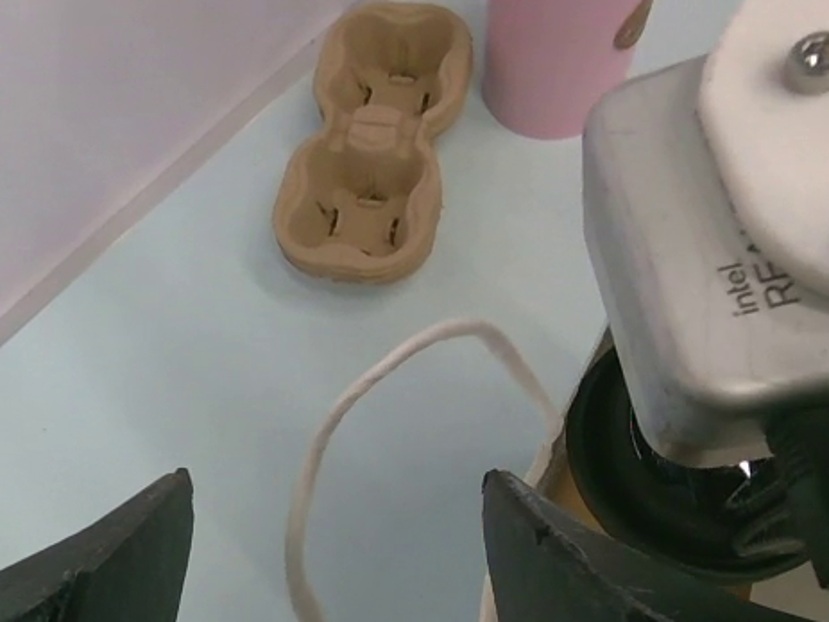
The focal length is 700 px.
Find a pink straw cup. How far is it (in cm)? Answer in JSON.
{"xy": [564, 27], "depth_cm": 42.4}
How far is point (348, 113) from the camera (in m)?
0.485
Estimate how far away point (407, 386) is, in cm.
48.0
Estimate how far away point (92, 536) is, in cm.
10.6
